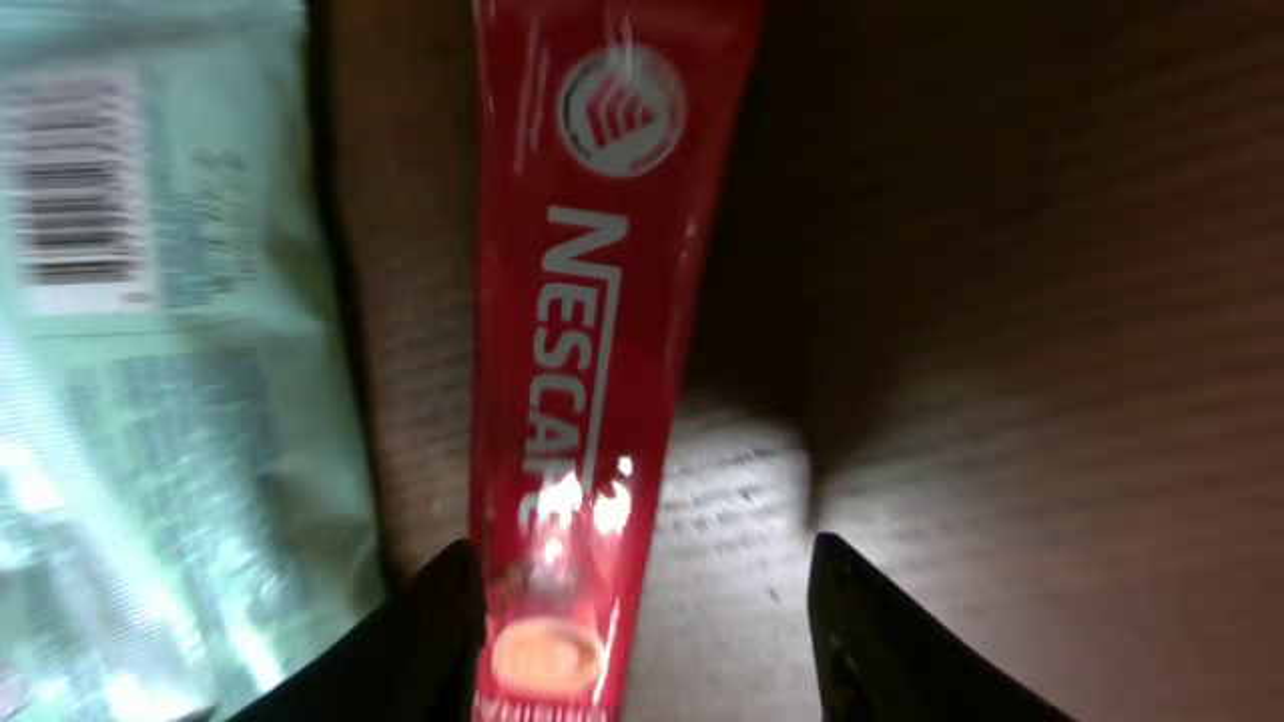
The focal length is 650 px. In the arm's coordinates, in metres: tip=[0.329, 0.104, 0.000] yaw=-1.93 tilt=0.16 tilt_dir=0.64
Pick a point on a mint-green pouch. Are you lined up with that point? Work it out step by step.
Mint-green pouch: at (189, 578)
Where the gripper would land: (638, 581)
Gap right in the image ≈ -0.063 m
Gap up in the image ≈ 0.003 m
Image right, in the arm's axes = (cos(yaw), sin(yaw)) = (cos(-1.93), sin(-1.93)) = (-0.352, -0.936)
Image up, in the arm's axes = (-sin(yaw), cos(yaw)) = (0.936, -0.352)
Move = gap right · image right + gap up · image up = -0.063 · (-0.352, -0.936) + 0.003 · (0.936, -0.352) = (0.025, 0.058) m
Target = tip + move = (0.329, 0.104) + (0.025, 0.058) = (0.354, 0.162) m
Length of the move = √(0.025² + 0.058²) = 0.063 m
Lined up (within 0.02 m)? 0.063 ≥ 0.02, so no
